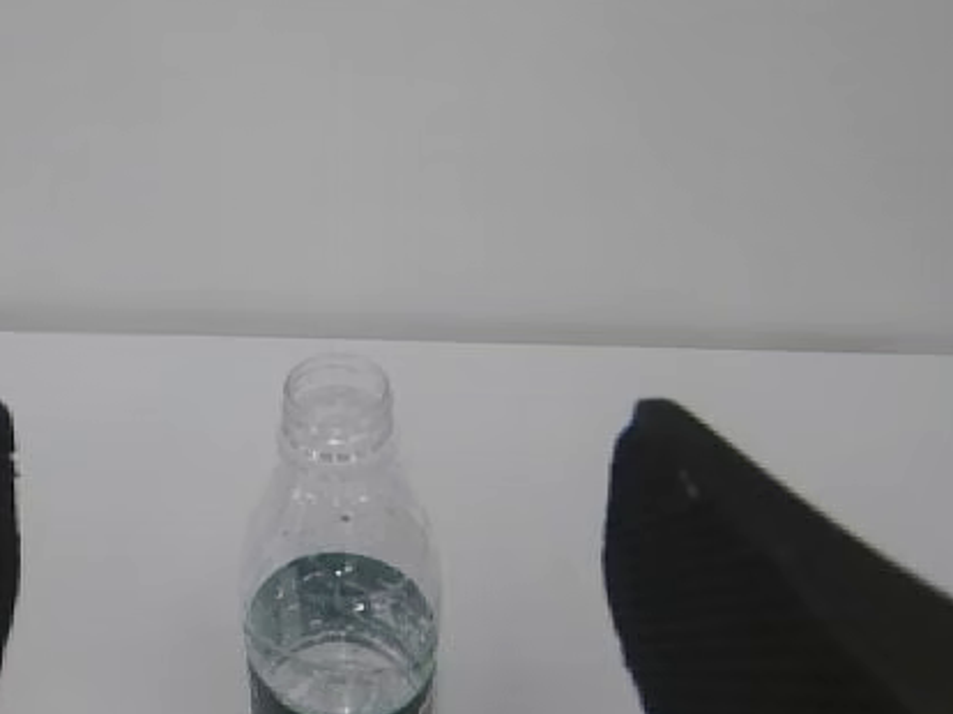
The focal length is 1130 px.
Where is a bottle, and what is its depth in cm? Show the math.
Pixel: (341, 574)
Edges: (245, 576), (438, 576)
Size in pixels = 438 - 245 = 193 px
True size ~ 5.4 cm
Depth = focal length * true size / size in pixels = 1130 * 5.4 / 193 = 31.6 cm
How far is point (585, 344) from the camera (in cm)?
60.3
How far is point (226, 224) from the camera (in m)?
0.57
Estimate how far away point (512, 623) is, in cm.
43.1
